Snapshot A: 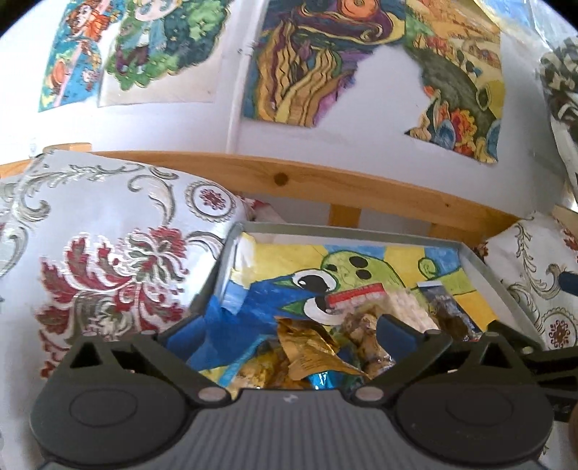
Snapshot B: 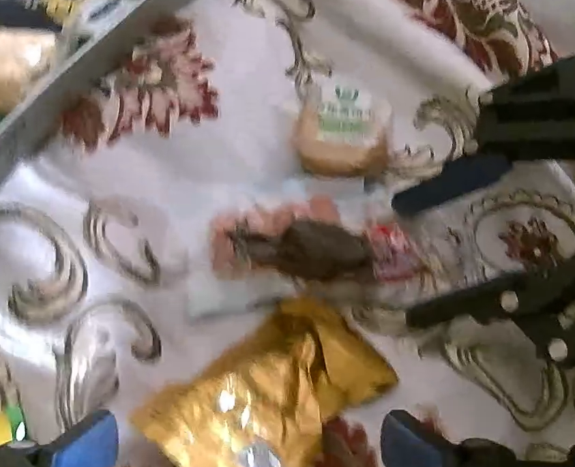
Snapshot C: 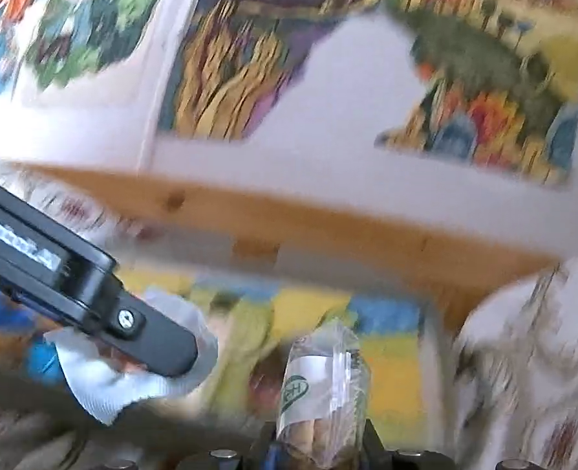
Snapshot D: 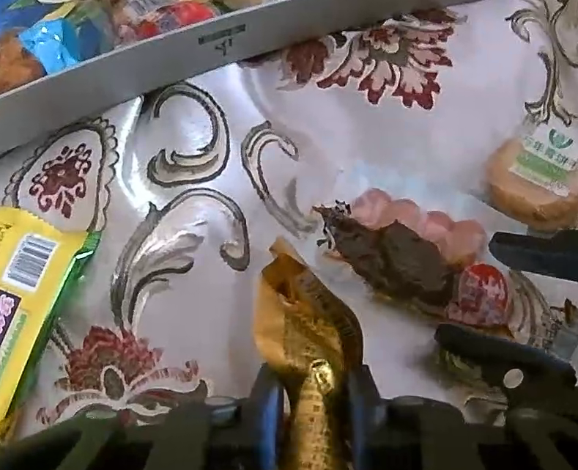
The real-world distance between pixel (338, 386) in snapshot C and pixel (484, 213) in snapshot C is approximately 18.4 inches.
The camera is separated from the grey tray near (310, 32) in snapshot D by 10.5 inches.
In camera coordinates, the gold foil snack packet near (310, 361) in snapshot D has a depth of 5.8 inches.
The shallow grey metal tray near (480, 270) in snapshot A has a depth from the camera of 12.6 inches.
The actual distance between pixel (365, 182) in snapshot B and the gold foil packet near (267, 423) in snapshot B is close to 5.5 inches.
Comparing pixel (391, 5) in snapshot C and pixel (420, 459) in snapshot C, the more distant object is pixel (391, 5) in snapshot C.
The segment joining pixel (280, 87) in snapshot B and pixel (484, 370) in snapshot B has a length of 7.3 inches.
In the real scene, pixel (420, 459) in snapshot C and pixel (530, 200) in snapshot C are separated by 19.8 inches, point to point.
